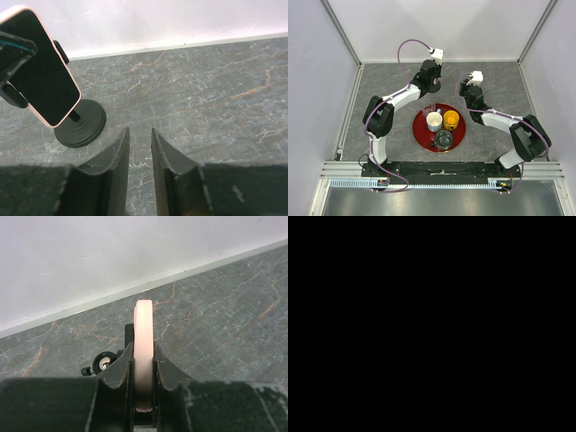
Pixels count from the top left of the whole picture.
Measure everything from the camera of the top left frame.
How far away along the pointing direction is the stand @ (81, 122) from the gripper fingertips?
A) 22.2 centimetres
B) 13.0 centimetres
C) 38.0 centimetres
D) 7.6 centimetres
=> B
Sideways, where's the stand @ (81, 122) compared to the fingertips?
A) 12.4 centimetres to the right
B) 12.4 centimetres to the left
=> B
